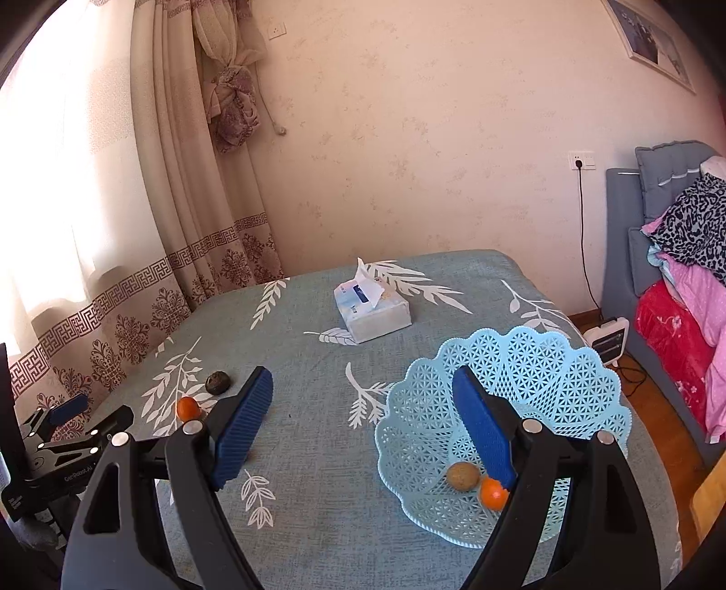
**Question:** From where the camera sits, does the spot at pixel column 247, row 373 lie nearer than the spot at pixel column 525, row 113? Write 1 for yes and 0 for no.
**Answer:** 1

**Question:** Kindly provide the distance between the spot at pixel column 134, row 268 and the spot at pixel column 286, row 189. No need to be exact.
**Answer:** 0.77 m

**Question:** How far would I have to move to get from the spot at pixel column 247, row 373 to the spot at pixel column 286, row 129 in a straight line? No need to be exact.
**Answer:** 1.07 m

